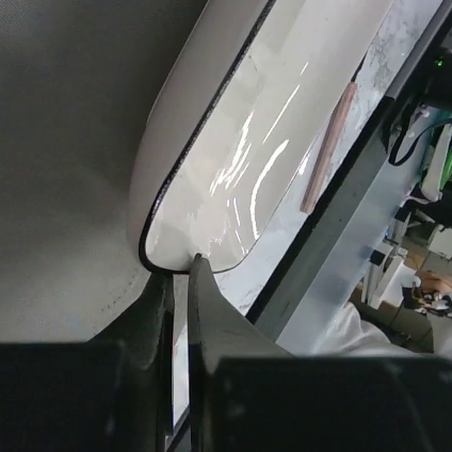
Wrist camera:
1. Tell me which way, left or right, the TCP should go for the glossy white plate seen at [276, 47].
right
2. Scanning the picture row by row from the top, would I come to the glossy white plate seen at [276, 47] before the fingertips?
yes
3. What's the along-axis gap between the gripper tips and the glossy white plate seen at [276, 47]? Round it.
0.08 m
